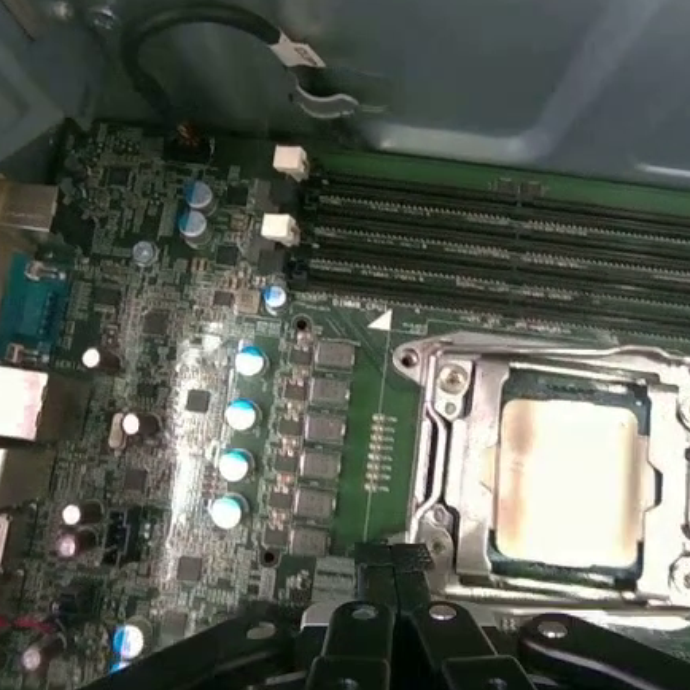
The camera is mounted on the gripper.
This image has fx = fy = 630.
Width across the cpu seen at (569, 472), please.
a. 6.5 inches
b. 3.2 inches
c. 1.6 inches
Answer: c
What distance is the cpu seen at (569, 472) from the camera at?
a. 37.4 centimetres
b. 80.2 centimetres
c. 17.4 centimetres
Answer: c
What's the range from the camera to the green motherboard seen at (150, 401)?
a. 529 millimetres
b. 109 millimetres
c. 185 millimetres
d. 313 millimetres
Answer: c
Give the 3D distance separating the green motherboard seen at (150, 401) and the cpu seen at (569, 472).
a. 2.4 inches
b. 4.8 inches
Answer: b
